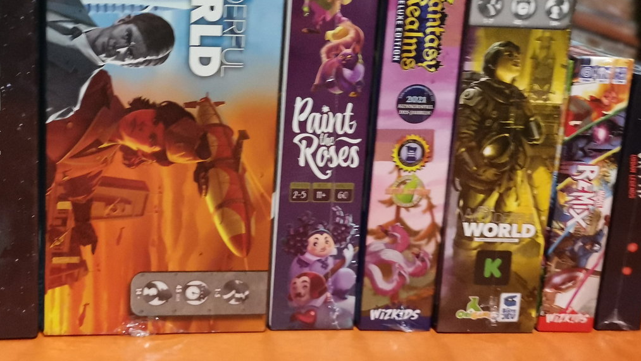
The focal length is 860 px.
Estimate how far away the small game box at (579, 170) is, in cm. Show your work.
Endpoints: (601, 54), (568, 331)
Actual size ≈ 18.4 cm
Apparent size = √((601 - 568)² + (331 - 54)²) = 279 px
Depth = focal length · actual size / apparent size = 860 · 18.4 / 279 = 56.7 cm
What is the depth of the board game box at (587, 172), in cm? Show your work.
Endpoints: (601, 55), (567, 331)
Actual size ≈ 18.4 cm
Apparent size = √((601 - 567)² + (331 - 55)²) = 278 px
Depth = focal length · actual size / apparent size = 860 · 18.4 / 278 = 56.9 cm
